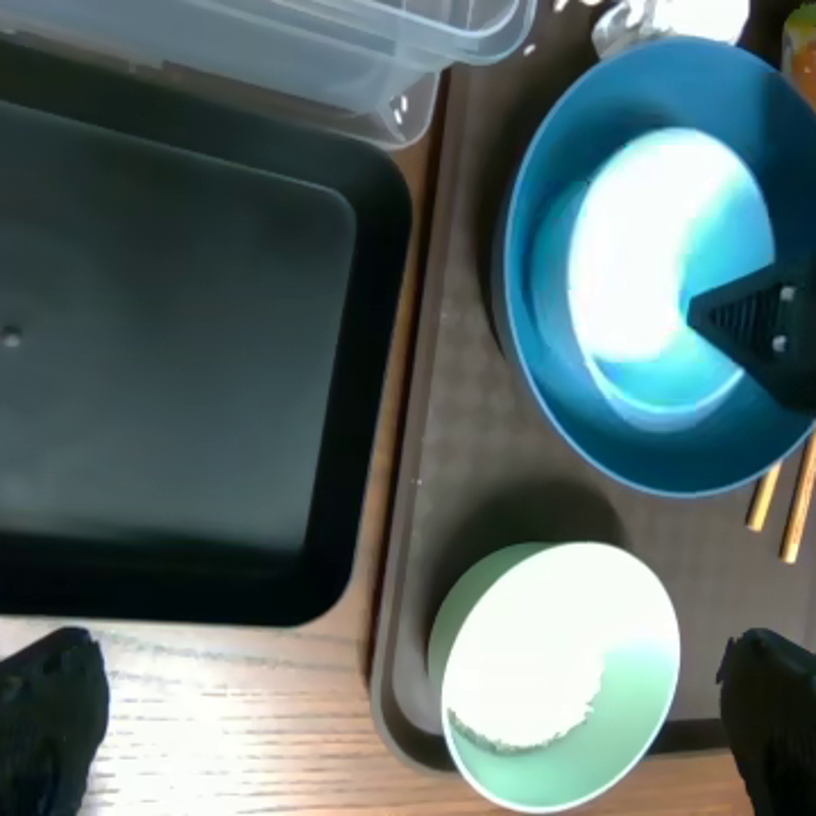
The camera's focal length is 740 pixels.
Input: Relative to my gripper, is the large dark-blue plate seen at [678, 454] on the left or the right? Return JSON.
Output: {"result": "right"}
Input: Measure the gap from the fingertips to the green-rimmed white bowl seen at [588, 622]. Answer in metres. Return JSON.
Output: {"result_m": 0.280}
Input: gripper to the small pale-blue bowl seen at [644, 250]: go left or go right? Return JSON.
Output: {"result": "right"}
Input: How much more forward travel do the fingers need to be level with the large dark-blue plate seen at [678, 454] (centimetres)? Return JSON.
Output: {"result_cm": 24.1}
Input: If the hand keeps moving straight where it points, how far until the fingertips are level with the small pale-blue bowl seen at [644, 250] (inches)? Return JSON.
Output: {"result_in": 11.2}
